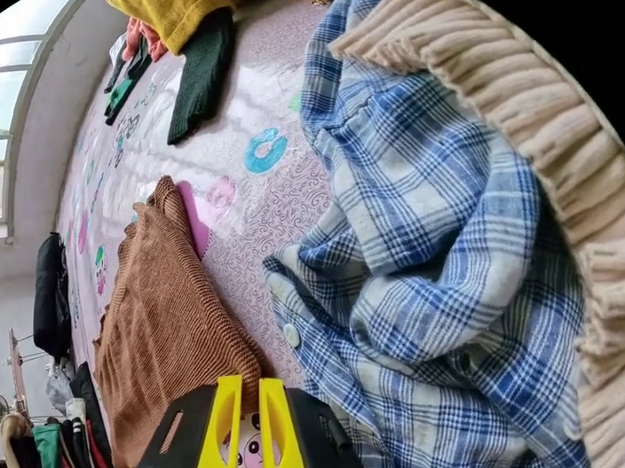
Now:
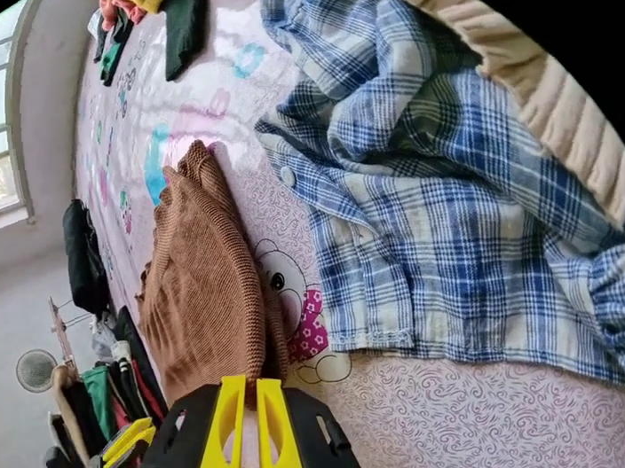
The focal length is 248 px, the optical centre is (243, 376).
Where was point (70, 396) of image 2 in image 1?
[18, 450]
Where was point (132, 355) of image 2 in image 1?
[87, 416]
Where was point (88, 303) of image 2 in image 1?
[48, 346]
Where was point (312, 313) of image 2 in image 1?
hidden
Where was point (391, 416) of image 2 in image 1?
out of view
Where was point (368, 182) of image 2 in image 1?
[384, 379]
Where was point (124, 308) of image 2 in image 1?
[85, 363]
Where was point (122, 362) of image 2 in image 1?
[75, 422]
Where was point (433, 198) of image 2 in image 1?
[448, 422]
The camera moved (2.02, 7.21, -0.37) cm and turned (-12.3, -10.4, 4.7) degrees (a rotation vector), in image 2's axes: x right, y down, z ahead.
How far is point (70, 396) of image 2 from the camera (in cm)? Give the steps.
Same point in image 1: (18, 450)
Lens distortion: too large to triangulate
Depth ≈ 69.0 cm
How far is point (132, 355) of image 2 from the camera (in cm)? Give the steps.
Same point in image 1: (87, 416)
Lens distortion: too large to triangulate
Depth ≈ 79.1 cm
